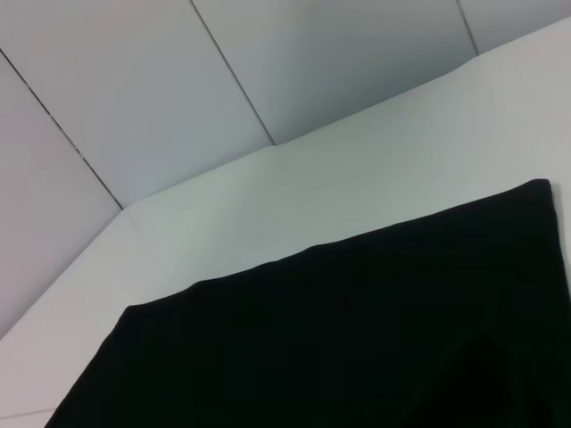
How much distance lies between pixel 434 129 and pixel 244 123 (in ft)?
1.29

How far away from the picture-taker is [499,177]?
0.52m

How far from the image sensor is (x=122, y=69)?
95.5cm

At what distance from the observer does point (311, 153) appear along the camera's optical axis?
84.7cm

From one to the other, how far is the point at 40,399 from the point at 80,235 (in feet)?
1.57

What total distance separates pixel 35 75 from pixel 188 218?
0.41 m

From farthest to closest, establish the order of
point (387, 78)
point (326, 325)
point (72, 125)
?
point (72, 125), point (387, 78), point (326, 325)

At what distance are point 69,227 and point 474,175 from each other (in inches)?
31.15

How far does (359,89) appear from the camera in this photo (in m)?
0.88

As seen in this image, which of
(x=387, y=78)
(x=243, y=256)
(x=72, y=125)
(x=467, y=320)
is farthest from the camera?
(x=72, y=125)

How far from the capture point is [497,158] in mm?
549

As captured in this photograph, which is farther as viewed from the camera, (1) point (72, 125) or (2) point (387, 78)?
(1) point (72, 125)

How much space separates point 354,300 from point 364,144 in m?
0.35

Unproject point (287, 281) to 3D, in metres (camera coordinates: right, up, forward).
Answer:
(-0.003, -0.068, 0.555)

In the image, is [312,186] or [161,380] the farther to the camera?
[312,186]

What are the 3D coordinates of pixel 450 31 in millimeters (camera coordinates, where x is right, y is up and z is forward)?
(235, 271, 804)

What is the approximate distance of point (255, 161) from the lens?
963 millimetres

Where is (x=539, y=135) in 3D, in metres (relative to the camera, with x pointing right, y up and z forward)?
(0.248, 0.079, 0.543)

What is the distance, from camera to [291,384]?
0.42 metres

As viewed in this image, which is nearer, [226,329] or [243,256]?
[226,329]

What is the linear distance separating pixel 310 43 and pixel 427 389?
0.64 metres

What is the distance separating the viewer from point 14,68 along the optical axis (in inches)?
39.29

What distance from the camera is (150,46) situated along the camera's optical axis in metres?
0.92
